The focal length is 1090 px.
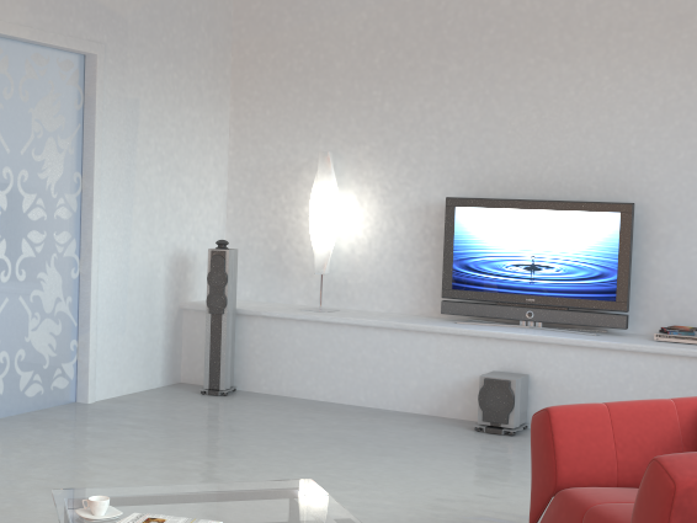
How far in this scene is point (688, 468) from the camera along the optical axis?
3.63m

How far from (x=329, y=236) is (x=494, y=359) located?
65.8 inches

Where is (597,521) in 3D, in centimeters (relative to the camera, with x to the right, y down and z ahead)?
(91, 95, 403)

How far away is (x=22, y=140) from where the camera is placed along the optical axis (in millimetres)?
7121

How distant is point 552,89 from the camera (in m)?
8.00

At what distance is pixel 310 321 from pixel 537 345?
5.74ft

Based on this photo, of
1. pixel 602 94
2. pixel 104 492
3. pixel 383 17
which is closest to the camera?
pixel 104 492

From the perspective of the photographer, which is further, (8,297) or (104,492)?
(8,297)

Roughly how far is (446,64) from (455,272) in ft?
5.25

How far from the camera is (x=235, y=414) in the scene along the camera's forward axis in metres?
7.58

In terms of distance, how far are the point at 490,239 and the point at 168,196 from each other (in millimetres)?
2514

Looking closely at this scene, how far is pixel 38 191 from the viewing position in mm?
7286

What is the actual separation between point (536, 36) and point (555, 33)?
15 centimetres

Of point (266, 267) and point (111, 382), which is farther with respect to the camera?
point (266, 267)

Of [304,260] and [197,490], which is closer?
[197,490]

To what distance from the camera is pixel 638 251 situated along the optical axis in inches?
306

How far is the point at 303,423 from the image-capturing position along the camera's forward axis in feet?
24.1

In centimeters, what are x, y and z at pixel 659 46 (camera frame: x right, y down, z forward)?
(215, -150, 767)

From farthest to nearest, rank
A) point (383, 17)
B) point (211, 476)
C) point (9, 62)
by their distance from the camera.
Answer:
1. point (383, 17)
2. point (9, 62)
3. point (211, 476)

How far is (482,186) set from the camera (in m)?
8.26

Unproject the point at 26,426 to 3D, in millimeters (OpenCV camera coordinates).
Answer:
(-2049, 1050, 6875)

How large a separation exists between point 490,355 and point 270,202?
2.45 m

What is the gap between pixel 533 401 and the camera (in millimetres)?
7510
